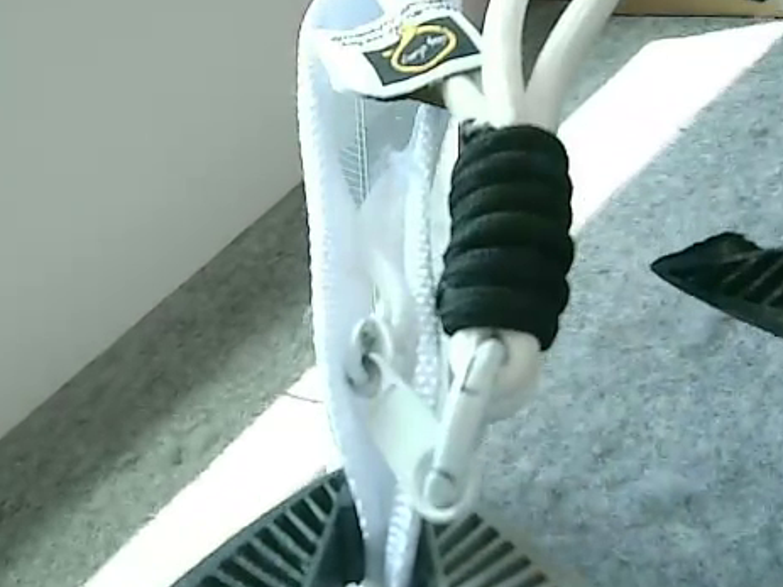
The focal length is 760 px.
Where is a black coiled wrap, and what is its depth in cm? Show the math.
Location: (509, 252)
Edges: (452, 226), (571, 242)
Span in the image = √((571 − 452)² + (242 − 226)²) = 120 px
Physical span ≈ 1.6 cm
Distance from the camera = focal length × physical span ÷ span in the image = 760 × 1.6 ÷ 120 = 10.1 cm
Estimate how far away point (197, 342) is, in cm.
45.5
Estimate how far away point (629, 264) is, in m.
0.359
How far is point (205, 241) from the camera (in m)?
0.511
